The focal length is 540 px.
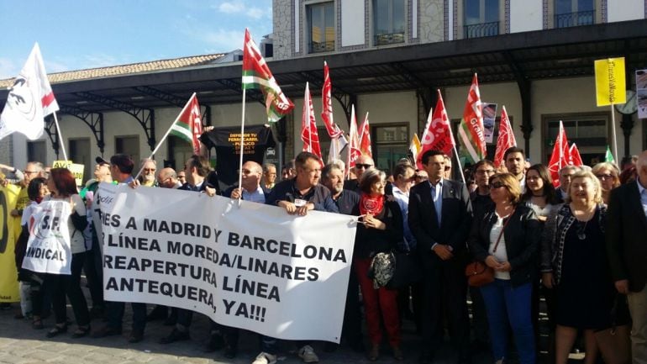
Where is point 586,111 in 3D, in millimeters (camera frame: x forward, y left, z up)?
(13664, -6621, 1780)

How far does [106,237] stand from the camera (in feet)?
17.7

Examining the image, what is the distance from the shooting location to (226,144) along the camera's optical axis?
8.30 m

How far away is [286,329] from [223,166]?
12.4 feet

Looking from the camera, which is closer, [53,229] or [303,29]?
[53,229]

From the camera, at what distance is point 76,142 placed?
22047 mm

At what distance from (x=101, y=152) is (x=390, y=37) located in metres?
12.0

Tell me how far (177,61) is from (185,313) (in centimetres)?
2216

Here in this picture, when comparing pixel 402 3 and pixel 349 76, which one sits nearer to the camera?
pixel 349 76

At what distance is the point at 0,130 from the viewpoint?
6.61 m

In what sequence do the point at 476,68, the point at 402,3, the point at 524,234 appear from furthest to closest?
the point at 402,3 > the point at 476,68 > the point at 524,234

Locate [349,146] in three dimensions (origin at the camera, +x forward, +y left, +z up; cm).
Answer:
(806, -39, 53)

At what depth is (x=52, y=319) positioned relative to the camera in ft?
20.7

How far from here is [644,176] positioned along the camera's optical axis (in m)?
4.02

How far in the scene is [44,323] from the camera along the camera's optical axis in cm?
613

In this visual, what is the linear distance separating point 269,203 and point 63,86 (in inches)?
594

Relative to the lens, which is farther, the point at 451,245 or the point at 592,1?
the point at 592,1

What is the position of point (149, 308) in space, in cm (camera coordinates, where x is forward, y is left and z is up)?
(684, 219, -160)

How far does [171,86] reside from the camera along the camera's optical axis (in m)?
16.4

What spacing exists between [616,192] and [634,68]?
34.1ft

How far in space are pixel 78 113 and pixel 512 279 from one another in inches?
802

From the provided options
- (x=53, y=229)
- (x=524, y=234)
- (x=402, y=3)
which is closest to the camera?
(x=524, y=234)

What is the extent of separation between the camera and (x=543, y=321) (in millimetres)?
5996
